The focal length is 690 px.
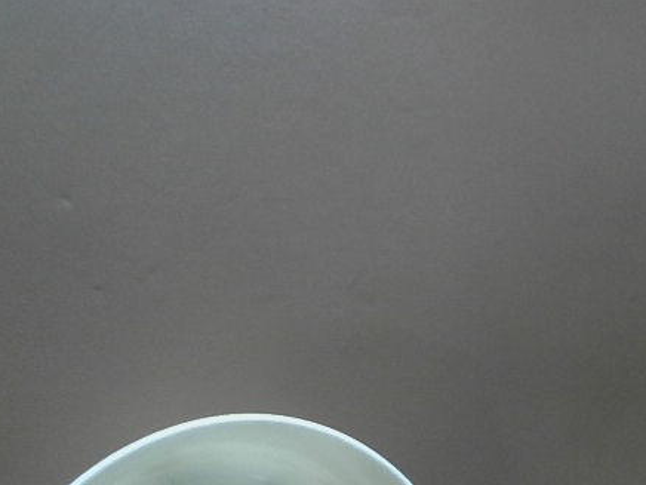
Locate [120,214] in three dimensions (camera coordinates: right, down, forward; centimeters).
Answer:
(-6.4, -0.9, 21.8)

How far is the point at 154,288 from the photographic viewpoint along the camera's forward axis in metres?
0.215

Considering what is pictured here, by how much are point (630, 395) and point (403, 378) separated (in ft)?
0.298

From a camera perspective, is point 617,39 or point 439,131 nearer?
point 439,131

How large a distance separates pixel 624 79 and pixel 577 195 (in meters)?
0.059

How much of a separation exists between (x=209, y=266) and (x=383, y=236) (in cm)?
6.1

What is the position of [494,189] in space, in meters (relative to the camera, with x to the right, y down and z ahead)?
(0.064, -0.020, 0.259)

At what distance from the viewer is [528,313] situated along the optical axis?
25.0cm

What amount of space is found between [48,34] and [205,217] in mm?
77

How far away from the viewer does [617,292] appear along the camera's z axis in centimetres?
26.3

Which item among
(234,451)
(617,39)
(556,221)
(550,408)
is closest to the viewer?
(234,451)

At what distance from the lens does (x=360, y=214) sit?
24.1 centimetres

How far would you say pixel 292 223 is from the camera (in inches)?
9.18

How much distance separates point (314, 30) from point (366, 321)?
0.350 feet

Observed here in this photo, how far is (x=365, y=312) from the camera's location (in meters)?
0.233

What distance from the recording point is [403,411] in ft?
0.747

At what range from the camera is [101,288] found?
0.210m

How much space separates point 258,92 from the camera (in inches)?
9.50

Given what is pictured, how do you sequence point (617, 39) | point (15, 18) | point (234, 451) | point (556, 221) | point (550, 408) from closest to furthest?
point (234, 451), point (15, 18), point (550, 408), point (556, 221), point (617, 39)

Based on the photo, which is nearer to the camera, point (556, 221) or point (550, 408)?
point (550, 408)

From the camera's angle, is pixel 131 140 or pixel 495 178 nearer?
pixel 131 140

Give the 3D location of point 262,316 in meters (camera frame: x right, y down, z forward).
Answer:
(-0.019, 0.024, 0.222)

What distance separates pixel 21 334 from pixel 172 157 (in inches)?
2.84
